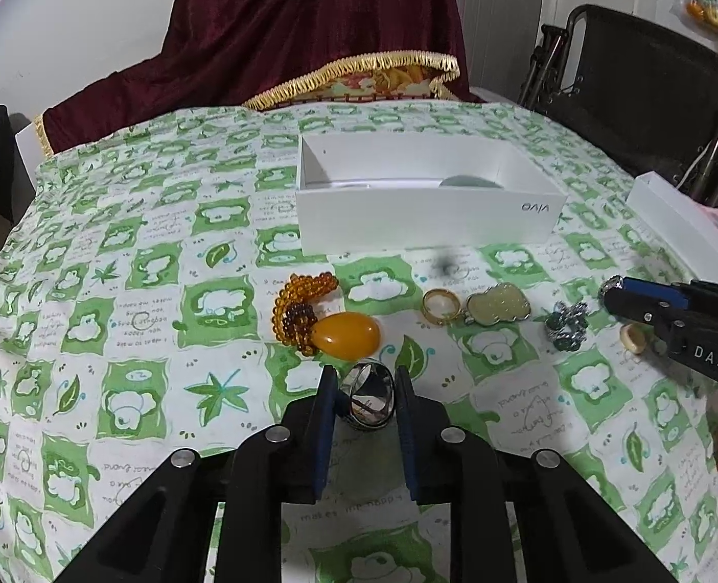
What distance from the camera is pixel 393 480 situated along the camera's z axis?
10.6 centimetres

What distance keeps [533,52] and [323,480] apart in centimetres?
112.7

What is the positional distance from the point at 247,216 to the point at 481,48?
873mm

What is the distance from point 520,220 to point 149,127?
0.489 meters

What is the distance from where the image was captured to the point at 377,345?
14.8cm

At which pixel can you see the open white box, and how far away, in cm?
(425, 224), 18.7 cm

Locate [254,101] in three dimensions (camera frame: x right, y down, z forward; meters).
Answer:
(-0.165, -0.299, 0.408)

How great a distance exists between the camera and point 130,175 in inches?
11.29

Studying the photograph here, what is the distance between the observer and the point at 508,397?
0.429 ft

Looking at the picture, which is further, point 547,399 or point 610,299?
point 610,299

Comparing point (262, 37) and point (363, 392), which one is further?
point (262, 37)

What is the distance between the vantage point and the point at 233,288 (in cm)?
16.9

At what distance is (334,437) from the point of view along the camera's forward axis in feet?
0.389

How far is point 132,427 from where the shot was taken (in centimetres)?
10.8

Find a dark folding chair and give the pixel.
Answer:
(647, 102)

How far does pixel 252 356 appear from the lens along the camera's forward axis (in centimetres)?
14.2

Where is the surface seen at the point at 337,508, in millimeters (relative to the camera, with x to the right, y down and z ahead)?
(-9, 82, 98)

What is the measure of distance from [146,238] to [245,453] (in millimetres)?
205

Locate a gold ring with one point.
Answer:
(439, 306)

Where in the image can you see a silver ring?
(367,397)

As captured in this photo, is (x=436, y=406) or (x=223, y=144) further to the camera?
(x=223, y=144)

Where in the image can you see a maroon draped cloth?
[313,25]

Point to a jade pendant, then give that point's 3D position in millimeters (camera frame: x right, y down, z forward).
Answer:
[498, 304], at (80, 7, 169)
